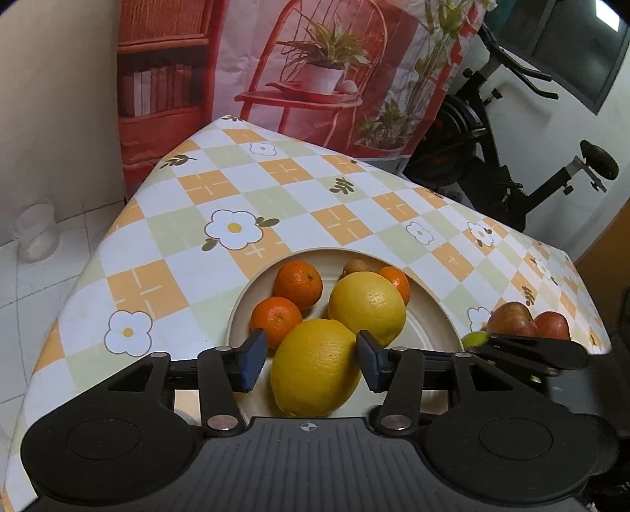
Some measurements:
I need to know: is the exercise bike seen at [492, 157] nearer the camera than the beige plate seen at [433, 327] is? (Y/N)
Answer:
N
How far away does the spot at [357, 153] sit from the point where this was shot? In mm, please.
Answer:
1073 mm
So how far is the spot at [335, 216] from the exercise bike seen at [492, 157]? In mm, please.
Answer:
1179 mm
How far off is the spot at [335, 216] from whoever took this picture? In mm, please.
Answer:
340 mm
